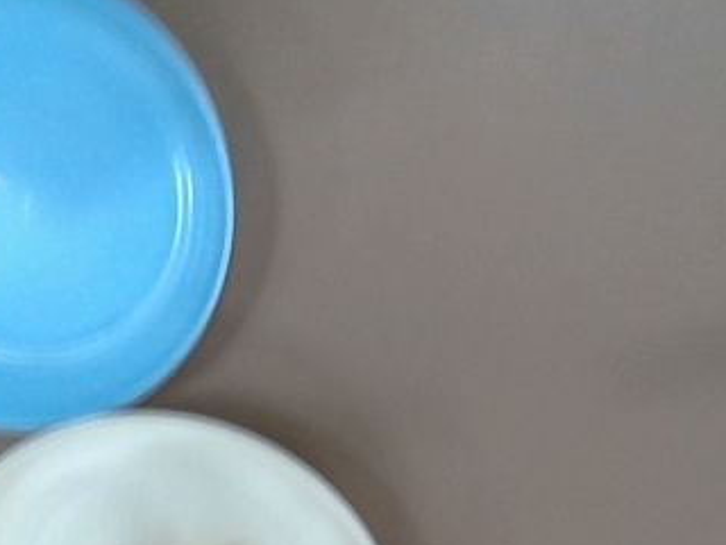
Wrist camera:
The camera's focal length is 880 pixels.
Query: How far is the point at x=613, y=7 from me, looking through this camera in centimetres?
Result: 36.6 centimetres.
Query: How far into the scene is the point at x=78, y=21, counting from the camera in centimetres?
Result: 36.9 centimetres.
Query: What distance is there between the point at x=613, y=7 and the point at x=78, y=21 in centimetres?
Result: 21.9 centimetres.
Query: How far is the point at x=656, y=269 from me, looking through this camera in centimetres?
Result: 37.9 centimetres.
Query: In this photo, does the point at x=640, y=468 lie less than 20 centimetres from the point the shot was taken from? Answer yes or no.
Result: No.
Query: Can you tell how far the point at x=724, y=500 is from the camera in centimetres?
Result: 39.1 centimetres.
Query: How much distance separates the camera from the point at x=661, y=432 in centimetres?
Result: 39.0 centimetres.
